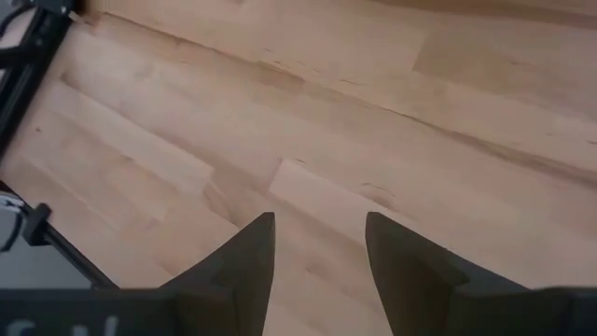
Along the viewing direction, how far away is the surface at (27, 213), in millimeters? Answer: about 474 mm
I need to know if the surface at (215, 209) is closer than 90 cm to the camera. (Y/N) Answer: Y
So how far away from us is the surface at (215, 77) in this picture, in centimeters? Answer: about 39.7 cm
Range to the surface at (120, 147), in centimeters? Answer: about 43.4 cm
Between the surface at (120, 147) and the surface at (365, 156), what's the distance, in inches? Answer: about 13.6 in
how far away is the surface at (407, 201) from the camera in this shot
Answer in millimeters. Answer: about 287 mm
